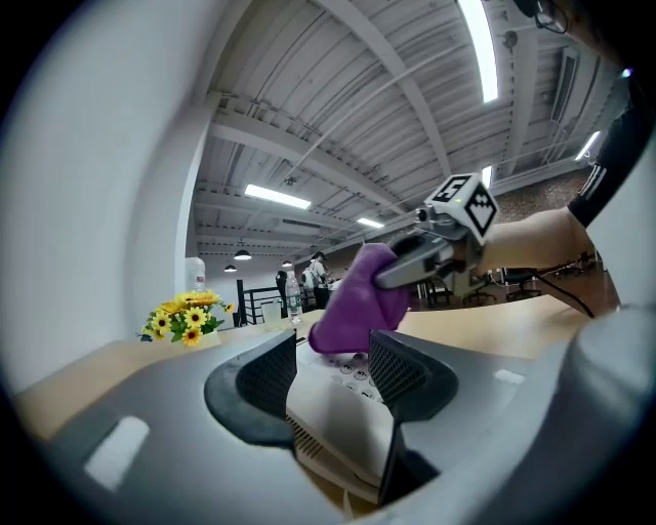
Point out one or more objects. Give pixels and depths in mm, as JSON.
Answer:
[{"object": "cloth", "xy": [354, 309], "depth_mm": 172}]

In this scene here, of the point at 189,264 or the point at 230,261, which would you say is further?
the point at 230,261

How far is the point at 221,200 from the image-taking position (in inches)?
115.69

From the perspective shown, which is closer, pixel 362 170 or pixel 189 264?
pixel 189 264

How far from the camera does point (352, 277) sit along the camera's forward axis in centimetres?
18.3

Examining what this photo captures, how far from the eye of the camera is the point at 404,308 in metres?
0.19

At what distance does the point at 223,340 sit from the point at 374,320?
0.50 m

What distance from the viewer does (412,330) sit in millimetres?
385

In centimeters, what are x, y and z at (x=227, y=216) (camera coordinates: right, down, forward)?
(-289.6, -123.7, 383.5)

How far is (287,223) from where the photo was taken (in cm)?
471.7

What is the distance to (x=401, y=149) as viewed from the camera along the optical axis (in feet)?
7.92

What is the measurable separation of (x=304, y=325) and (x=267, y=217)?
4.27m

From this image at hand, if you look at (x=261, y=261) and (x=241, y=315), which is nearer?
(x=241, y=315)

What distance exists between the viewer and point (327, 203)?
13.757 feet

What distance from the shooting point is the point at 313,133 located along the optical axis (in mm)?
2000

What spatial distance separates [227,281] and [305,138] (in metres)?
5.13

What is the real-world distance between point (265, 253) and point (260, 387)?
230.82 inches

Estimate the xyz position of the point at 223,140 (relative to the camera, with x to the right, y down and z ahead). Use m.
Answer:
(-1.592, -1.809, 1.717)
